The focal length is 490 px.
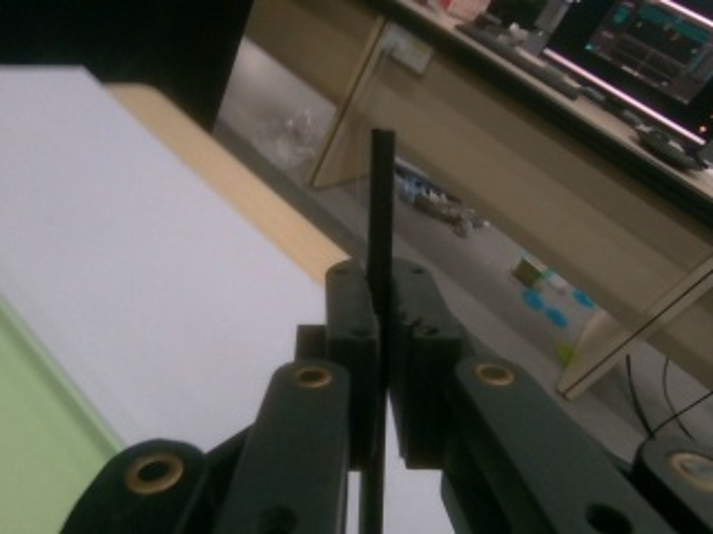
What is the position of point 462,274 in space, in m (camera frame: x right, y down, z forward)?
(0.421, 0.031, 1.969)

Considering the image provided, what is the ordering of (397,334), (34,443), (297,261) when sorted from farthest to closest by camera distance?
(297,261) > (34,443) > (397,334)

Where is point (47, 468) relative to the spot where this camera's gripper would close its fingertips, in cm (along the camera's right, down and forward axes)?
(-16.4, 9.9, 13.1)

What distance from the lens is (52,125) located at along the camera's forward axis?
0.454 m

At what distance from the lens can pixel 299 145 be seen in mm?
2112

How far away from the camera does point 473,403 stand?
6.2cm

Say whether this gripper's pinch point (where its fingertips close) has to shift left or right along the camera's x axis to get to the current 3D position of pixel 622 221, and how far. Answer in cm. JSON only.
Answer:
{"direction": "right", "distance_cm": 74.7}

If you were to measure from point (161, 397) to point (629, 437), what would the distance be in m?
1.740

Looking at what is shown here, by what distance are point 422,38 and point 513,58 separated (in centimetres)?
27.5

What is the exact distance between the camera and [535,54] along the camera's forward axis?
1.769m

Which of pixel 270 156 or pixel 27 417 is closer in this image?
pixel 27 417

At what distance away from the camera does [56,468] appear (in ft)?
0.805

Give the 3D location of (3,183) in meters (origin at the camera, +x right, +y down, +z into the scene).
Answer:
(-0.287, -0.068, 0.375)

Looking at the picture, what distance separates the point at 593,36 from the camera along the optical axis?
163.7 centimetres

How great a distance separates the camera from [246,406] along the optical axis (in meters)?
0.328

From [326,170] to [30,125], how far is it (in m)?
1.487

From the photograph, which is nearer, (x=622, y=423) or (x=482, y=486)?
(x=482, y=486)

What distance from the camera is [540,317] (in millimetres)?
1990

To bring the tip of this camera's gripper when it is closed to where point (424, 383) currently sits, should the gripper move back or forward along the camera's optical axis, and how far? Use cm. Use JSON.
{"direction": "back", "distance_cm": 3.8}

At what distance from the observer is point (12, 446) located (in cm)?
24.4

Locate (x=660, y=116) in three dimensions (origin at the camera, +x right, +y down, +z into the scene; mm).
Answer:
(986, -489, 1621)

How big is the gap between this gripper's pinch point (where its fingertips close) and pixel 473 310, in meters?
1.768

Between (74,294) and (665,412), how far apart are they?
2.048 metres

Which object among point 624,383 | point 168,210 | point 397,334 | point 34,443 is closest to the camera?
point 397,334

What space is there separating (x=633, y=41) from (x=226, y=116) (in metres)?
1.543

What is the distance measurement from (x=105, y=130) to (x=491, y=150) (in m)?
1.275

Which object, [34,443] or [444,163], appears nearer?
[34,443]
